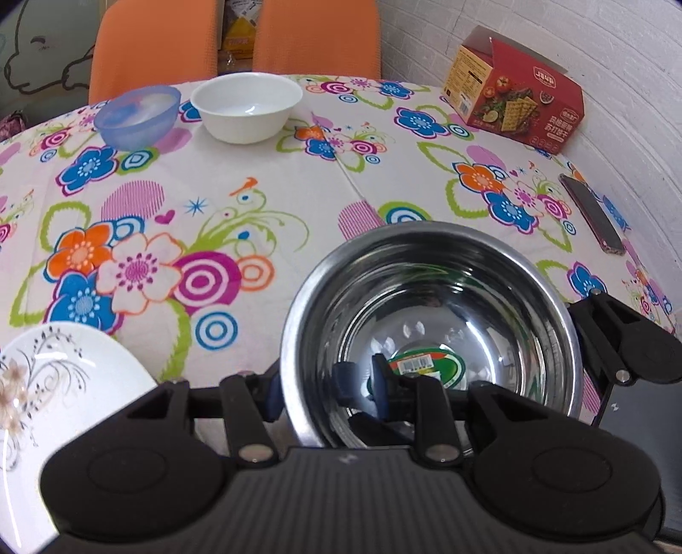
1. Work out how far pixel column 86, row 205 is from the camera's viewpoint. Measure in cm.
20.5 centimeters.
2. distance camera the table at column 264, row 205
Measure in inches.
9.7 inches.
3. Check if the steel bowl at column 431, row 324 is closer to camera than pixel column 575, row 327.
No.
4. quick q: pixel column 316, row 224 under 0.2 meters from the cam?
No.
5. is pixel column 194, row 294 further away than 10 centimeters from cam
Yes.
